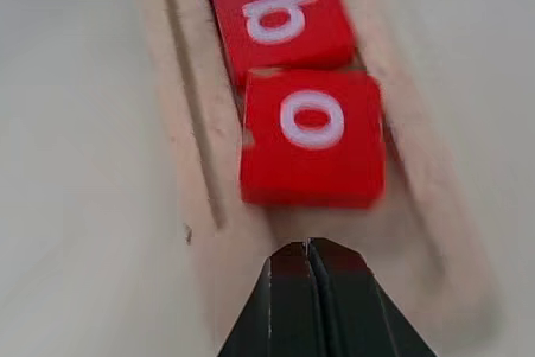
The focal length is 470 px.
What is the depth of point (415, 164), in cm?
11.1
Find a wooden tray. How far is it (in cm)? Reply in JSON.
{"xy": [418, 242], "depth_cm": 10.4}
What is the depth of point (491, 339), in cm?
9.8
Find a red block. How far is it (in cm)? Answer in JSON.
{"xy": [281, 16], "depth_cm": 11.8}
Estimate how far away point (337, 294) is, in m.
0.070
